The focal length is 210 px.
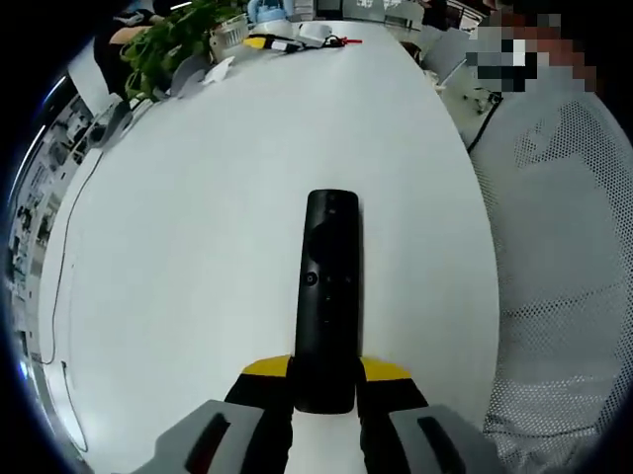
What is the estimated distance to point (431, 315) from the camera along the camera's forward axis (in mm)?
130

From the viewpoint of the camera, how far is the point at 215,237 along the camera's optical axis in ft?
0.499

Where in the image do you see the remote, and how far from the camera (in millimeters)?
(327, 296), 111 millimeters

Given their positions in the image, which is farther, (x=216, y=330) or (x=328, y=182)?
(x=328, y=182)

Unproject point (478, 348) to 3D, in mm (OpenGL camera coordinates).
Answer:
(117, -74, -118)

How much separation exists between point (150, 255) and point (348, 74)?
14.53 inches

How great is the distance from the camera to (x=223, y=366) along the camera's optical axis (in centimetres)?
11.9

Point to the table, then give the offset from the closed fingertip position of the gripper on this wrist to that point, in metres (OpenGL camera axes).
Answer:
(198, 247), offset (-0.104, 0.055, -0.025)

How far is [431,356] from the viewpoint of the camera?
0.120 meters

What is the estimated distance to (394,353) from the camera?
0.122 meters

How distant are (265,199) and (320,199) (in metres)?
0.059

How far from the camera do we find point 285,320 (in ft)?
0.431

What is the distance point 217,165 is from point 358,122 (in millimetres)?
156

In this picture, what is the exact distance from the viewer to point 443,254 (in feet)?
0.473

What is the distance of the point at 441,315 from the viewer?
0.424ft

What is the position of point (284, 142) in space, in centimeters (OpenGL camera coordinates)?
(-4.2, 11.0, -18.5)

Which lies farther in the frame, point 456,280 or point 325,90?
point 325,90

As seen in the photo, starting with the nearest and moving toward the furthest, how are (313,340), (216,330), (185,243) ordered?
(313,340)
(216,330)
(185,243)

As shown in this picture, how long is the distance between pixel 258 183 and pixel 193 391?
0.184 meters
